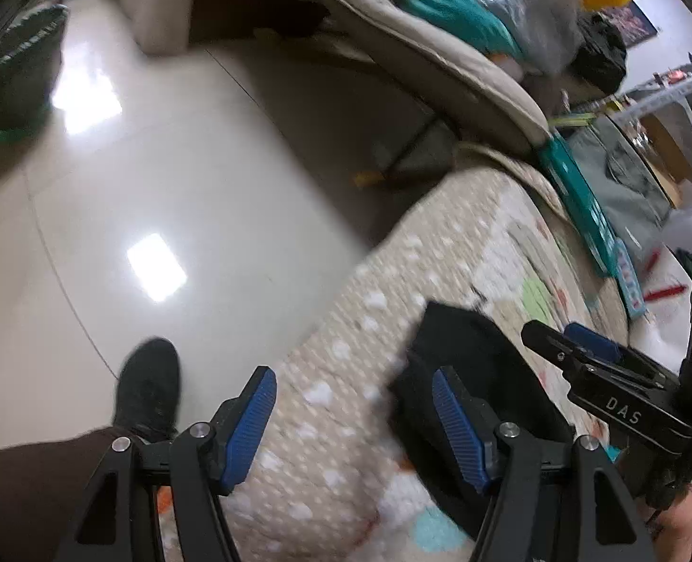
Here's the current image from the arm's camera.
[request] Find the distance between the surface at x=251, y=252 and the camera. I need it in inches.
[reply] around 20.7 inches
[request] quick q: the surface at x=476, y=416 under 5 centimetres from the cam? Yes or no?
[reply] no
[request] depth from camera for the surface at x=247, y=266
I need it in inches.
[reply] around 20.2 inches
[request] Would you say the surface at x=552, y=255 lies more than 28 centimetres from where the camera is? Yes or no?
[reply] yes
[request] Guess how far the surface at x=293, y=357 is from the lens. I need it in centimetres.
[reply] around 19.9 centimetres
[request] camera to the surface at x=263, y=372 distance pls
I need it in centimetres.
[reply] around 10.7 centimetres
